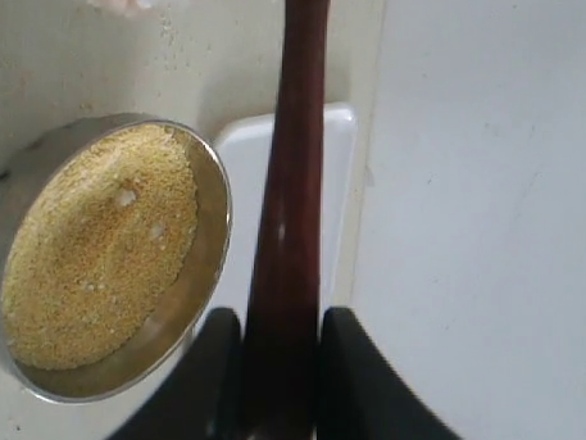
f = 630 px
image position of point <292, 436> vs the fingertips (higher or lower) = lower
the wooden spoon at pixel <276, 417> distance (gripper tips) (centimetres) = 1.7
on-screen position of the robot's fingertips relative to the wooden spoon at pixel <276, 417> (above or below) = above
